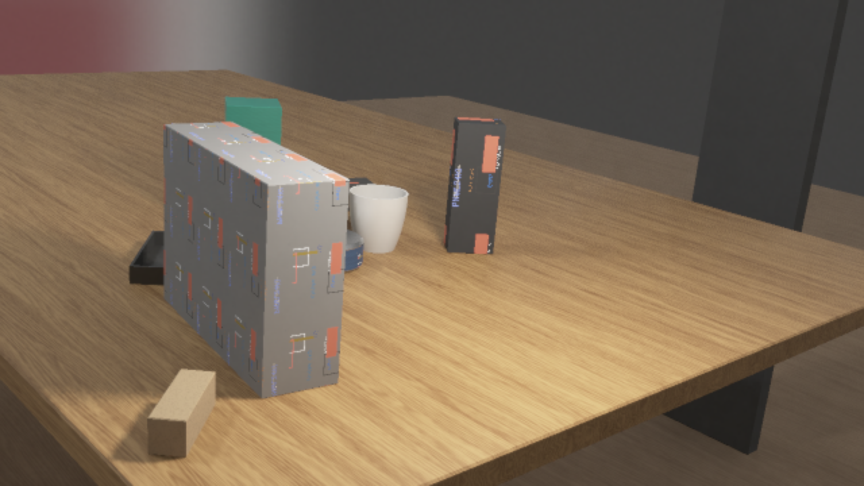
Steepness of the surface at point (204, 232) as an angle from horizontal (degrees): 90 deg
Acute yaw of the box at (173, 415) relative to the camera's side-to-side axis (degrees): 88 deg
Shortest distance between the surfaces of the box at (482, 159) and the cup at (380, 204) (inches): 2.2 inches
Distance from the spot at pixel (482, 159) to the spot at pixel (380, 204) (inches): 5.6 inches
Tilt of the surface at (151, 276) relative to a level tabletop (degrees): 90 deg
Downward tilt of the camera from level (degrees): 17 deg
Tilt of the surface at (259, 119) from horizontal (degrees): 90 deg
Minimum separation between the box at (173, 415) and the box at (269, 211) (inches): 1.5 inches
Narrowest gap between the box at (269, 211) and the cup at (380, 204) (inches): 8.2 inches
